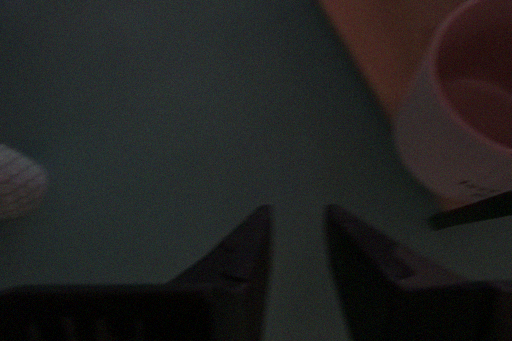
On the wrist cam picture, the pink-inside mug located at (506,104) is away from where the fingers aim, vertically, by 2.3 cm up.
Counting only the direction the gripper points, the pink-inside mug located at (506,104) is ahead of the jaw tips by 12.2 cm.
